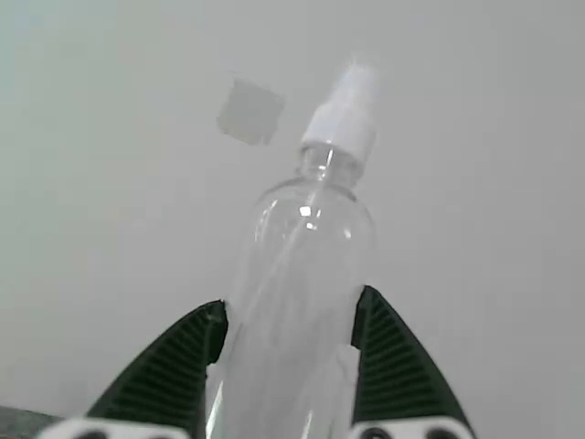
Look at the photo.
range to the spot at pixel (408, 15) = 39.4cm
